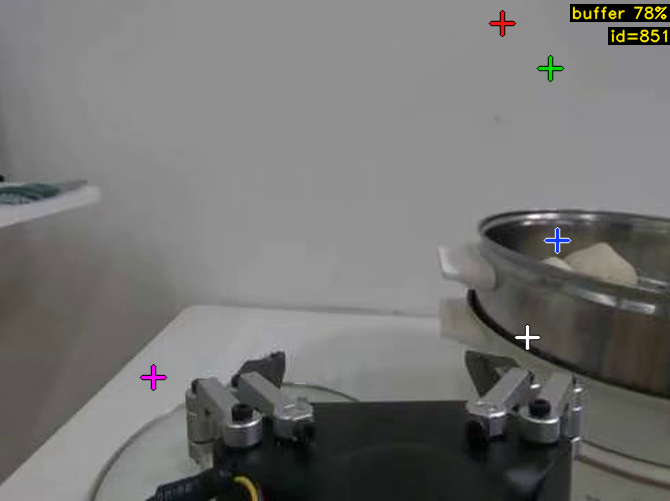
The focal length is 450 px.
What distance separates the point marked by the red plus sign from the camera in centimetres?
62.1 cm

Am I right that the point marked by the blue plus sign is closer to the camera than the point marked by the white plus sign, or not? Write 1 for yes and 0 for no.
0

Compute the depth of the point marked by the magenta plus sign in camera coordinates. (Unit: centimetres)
56.9 cm

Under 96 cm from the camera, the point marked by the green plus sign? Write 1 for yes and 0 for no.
1

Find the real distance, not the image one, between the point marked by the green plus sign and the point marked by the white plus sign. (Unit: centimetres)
46.8 cm

